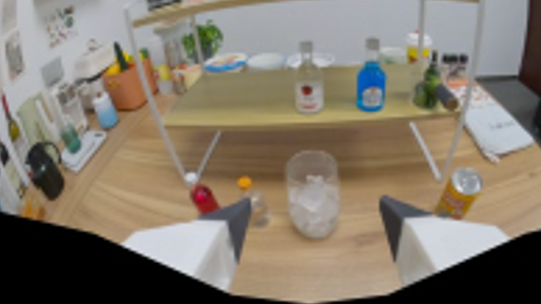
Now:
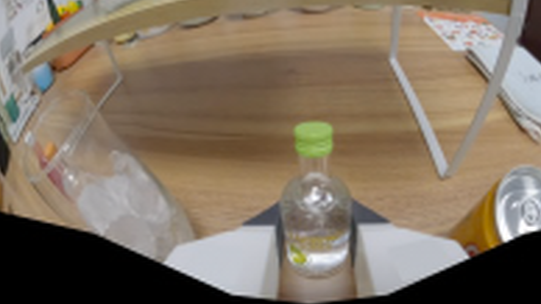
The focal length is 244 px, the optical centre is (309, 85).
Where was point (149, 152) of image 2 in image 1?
[280, 180]
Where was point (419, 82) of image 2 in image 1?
[426, 135]
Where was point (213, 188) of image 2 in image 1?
hidden
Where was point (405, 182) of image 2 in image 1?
[421, 184]
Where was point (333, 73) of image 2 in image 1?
[378, 132]
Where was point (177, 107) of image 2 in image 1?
[287, 154]
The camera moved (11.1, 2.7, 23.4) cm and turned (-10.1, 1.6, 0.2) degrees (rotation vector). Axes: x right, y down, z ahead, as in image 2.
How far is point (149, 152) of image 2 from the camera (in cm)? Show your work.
Match in image 1: (280, 180)
Lens distortion: too large to triangulate
Depth by eye ≈ 22.0 cm
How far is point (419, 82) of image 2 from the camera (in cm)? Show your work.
Match in image 1: (426, 135)
Lens distortion: too large to triangulate
Depth by eye ≈ 29.5 cm
